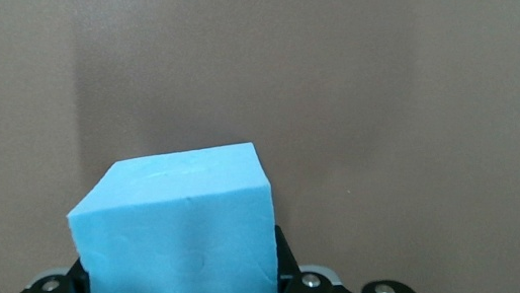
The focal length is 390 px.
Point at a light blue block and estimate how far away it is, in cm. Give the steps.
Pixel: (172, 231)
Endpoints: (82, 264), (275, 238)
Span in pixels = √((275 − 82)² + (264 − 238)²) = 195 px
Real span ≈ 5.7 cm
Distance from the camera = focal length × real span ÷ span in pixels = 390 × 5.7 ÷ 195 = 11.4 cm
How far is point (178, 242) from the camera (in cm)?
11.3
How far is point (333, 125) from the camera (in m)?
0.175
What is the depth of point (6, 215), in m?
0.174
